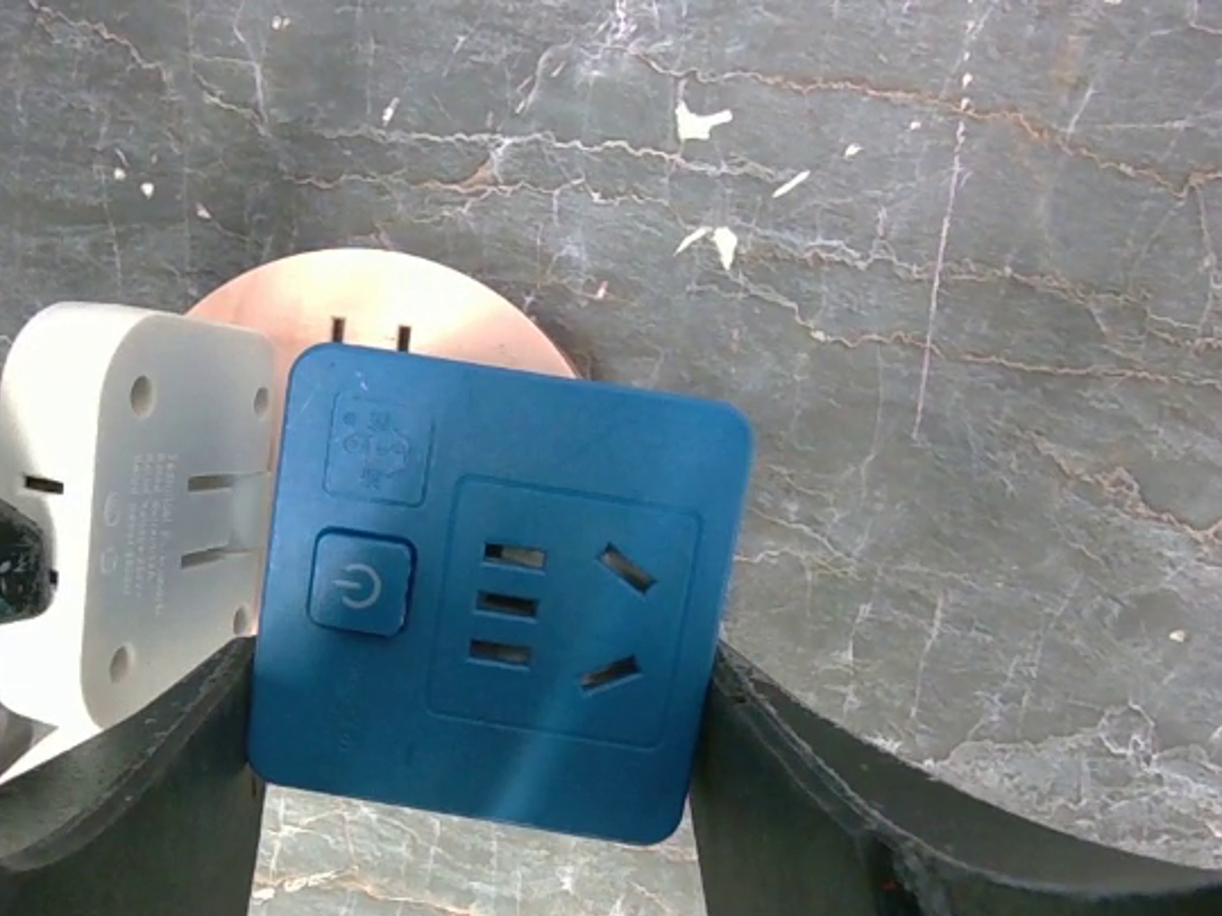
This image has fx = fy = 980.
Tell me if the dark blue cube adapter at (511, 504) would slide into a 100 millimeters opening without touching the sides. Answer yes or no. yes
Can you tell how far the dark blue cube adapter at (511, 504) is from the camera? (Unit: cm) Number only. 12.2
